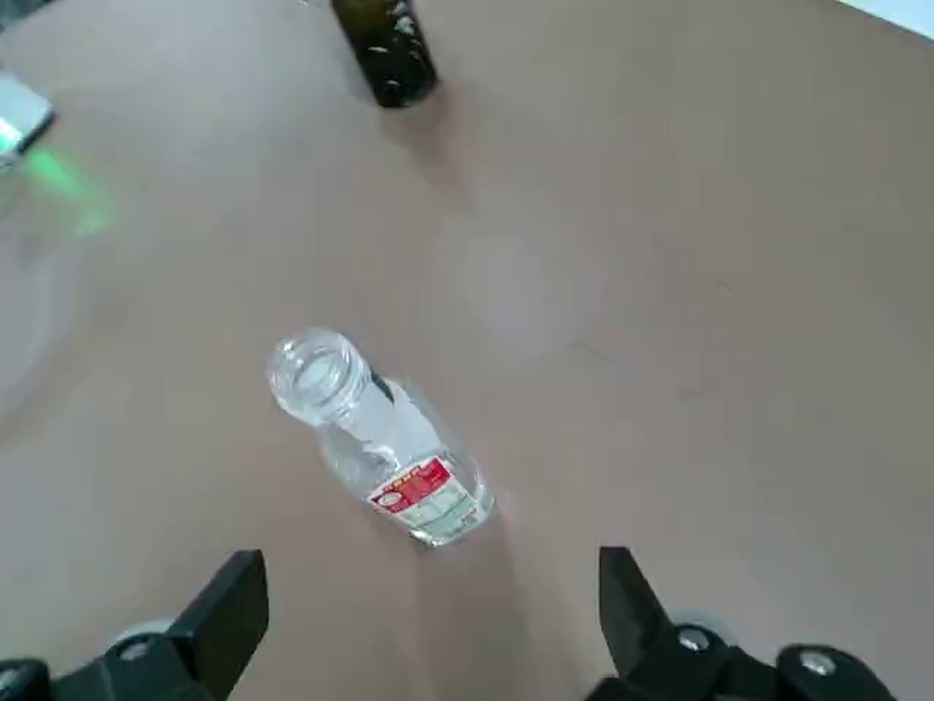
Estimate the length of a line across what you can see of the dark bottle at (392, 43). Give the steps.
True span ≈ 7.9 cm
Edge pixels: (357, 59), (420, 31)
Apparent span = √((420 − 357)² + (59 − 31)²) = 69 px
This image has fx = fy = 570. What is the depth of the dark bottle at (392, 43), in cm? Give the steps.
Depth = focal length × true span / apparent span = 570 × 7.9 / 69 = 65.3 cm
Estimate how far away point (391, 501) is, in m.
0.309
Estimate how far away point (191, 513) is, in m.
0.467
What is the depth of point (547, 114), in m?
0.605
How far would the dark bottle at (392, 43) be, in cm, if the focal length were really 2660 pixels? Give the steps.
Depth = focal length × true span / apparent span = 2660 × 7.9 / 69 = 304.6 cm
